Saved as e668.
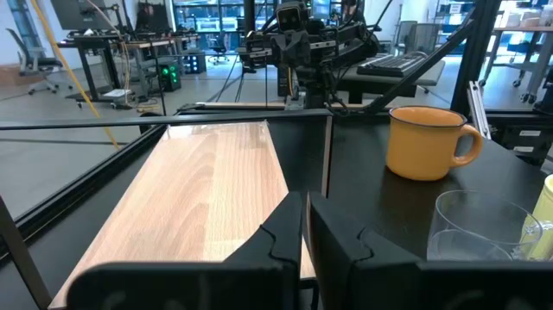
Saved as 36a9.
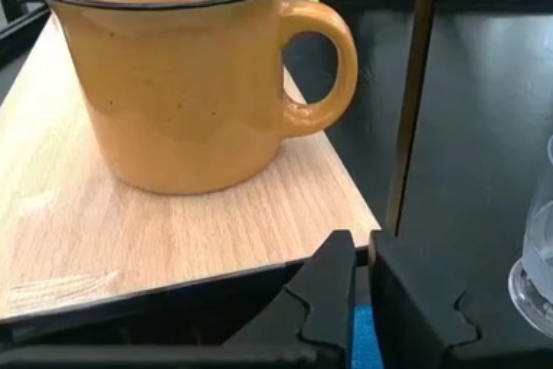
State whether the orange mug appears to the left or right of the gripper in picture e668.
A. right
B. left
A
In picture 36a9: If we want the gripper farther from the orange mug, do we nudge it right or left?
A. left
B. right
B
